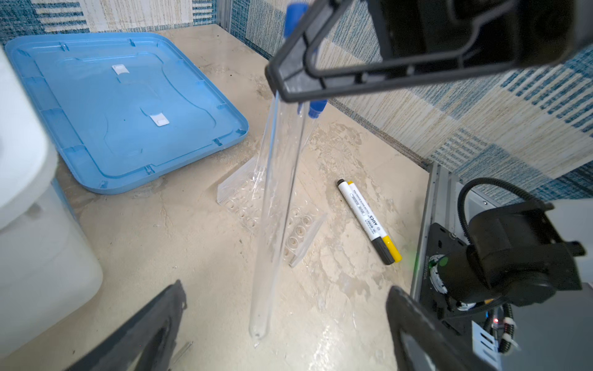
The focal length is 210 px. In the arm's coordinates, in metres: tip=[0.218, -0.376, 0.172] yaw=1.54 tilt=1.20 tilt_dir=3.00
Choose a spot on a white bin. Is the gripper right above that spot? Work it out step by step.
White bin: at (50, 268)
Where the gripper would land: (240, 341)
Gap right in the picture: about -0.129 m
Gap up in the picture: about 0.022 m
Picture right, in the arm's axes = (cos(yaw), sin(yaw)) = (cos(1.54), sin(1.54)) = (0.031, 1.000)
Picture up, in the arm's axes = (-sin(yaw), cos(yaw)) = (-1.000, 0.031)
Move = gap right * picture right + gap up * picture up = -0.129 * (0.031, 1.000) + 0.022 * (-1.000, 0.031) = (-0.026, -0.128) m
New position = tip + move = (0.218, -0.376) + (-0.026, -0.128) = (0.192, -0.504) m
Distance to move = sqrt((-0.026)^2 + (-0.128)^2) = 0.131 m
Lined up (within 0.02 m)? 0.131 >= 0.02, so no
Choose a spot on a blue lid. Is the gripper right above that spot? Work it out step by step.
Blue lid: at (136, 115)
Where the gripper would land: (240, 341)
Gap right in the picture: about -0.197 m
Gap up in the picture: about 0.264 m
Picture right, in the arm's axes = (cos(yaw), sin(yaw)) = (cos(1.54), sin(1.54)) = (0.031, 1.000)
Picture up, in the arm's axes = (-sin(yaw), cos(yaw)) = (-1.000, 0.031)
Move = gap right * picture right + gap up * picture up = -0.197 * (0.031, 1.000) + 0.264 * (-1.000, 0.031) = (-0.270, -0.189) m
New position = tip + move = (0.218, -0.376) + (-0.270, -0.189) = (-0.052, -0.565) m
Distance to move = sqrt((-0.270)^2 + (-0.189)^2) = 0.330 m
Lined up (within 0.02 m)? 0.330 >= 0.02, so no
